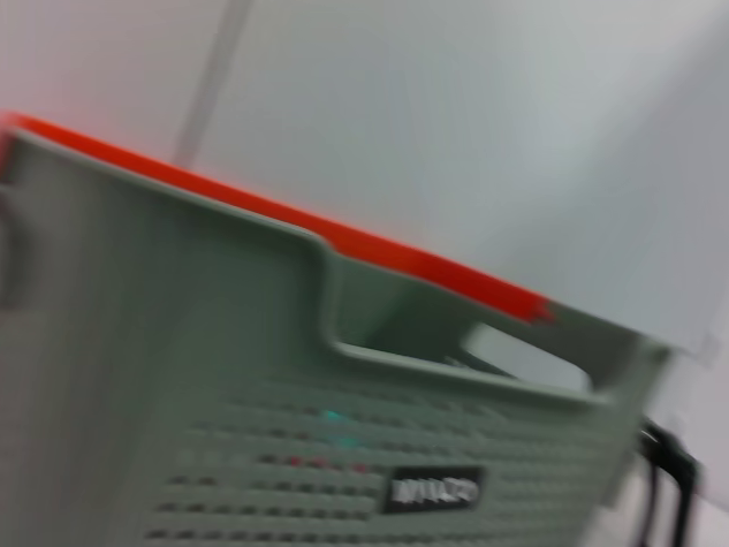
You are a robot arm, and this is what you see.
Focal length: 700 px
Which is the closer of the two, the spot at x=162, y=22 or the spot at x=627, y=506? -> The spot at x=162, y=22
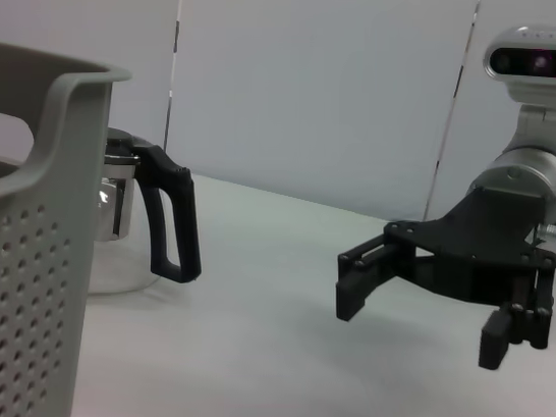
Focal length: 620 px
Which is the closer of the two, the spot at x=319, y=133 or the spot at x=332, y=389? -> The spot at x=332, y=389
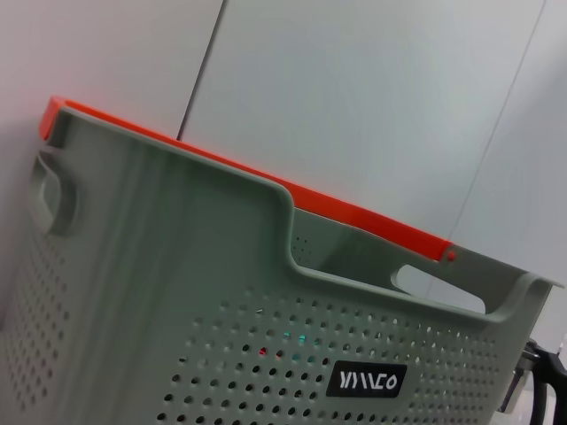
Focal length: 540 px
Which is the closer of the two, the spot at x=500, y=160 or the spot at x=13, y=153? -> The spot at x=13, y=153
